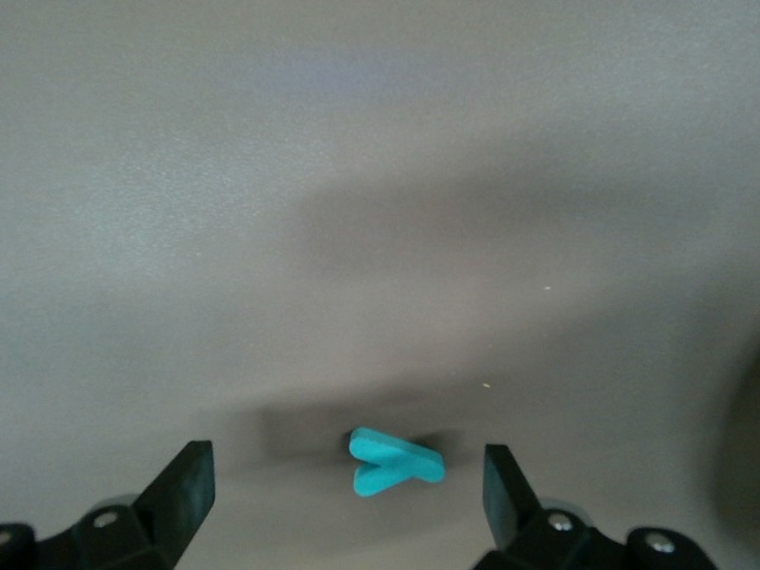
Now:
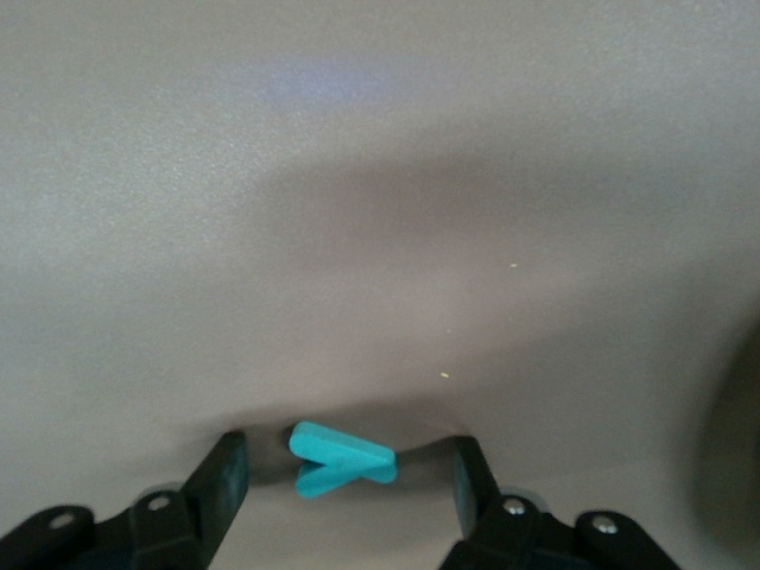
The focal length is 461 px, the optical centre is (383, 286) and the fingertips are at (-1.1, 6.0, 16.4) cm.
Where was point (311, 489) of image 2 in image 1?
[368, 489]
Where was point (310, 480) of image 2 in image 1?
[367, 480]
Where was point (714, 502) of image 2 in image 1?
[734, 496]
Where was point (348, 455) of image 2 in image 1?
[401, 457]
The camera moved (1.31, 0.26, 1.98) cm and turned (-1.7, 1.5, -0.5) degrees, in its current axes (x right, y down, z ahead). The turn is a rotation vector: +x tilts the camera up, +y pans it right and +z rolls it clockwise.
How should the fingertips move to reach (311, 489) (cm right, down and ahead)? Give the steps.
Same point in image 1: (368, 489)
Lens distortion: small
With the camera's turn undone = (368, 489) rotated by (1.7, -1.5, 0.5) degrees = (354, 473)
Parallax in x = 354 − 311 = 43 px
Pixels from centre = 354 − 383 = -29 px
Depth = (focal length × move right − pixels from centre × move ahead) ÷ parallax = (461 × 1.31 − (-29) × 1.98) ÷ 43 = (603.91 − (-57.42)) ÷ 43 = 661.33 ÷ 43 = 15.4 cm
Right of the camera = (x − centre x) × depth ÷ focal length = (311 − 383) × 15.4 ÷ 461 = -2.4 cm
Down from the camera = (y − centre y) × depth ÷ focal length = (489 − 286) × 15.4 ÷ 461 = 6.8 cm
From the fingertips = (right, down, depth) − fingertips = (-2.4, 6.8, 15.4) − (-1.1, 6.0, 16.4) = (-1.3, 0.8, -1.0) cm
Between the fingers? yes
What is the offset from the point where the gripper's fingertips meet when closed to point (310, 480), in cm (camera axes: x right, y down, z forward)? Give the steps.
Same point in image 1: (367, 480)
Lens distortion: small
With the camera's turn undone = (367, 480) rotated by (1.7, -1.5, 0.5) degrees = (354, 464)
Parallax in x = 354 − 310 = 44 px
Pixels from centre = 354 − 383 = -29 px
Depth = (focal length × move right − pixels from centre × move ahead) ÷ parallax = (461 × 1.31 − (-29) × 1.98) ÷ 44 = (603.91 − (-57.42)) ÷ 44 = 661.33 ÷ 44 = 15.0 cm
Right of the camera = (x − centre x) × depth ÷ focal length = (310 − 383) × 15.0 ÷ 461 = -2.4 cm
Down from the camera = (y − centre y) × depth ÷ focal length = (480 − 286) × 15.0 ÷ 461 = 6.3 cm
From the fingertips = (right, down, depth) − fingertips = (-2.4, 6.3, 15.0) − (-1.1, 6.0, 16.4) = (-1.3, 0.3, -1.4) cm
Between the fingers? yes
